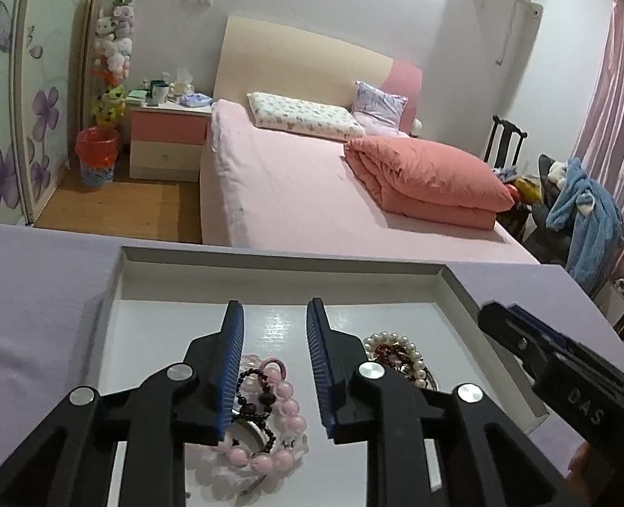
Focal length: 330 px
Q1. Compare the depth of the surface at x=78, y=27 and the surface at x=61, y=320. Which is farther?
A1. The surface at x=78, y=27.

Q2. Depth estimate for the shallow white tray located at x=462, y=291, please. Round it. Write "unknown" for anything that's not in the picture.
A2. Around 0.3 m.

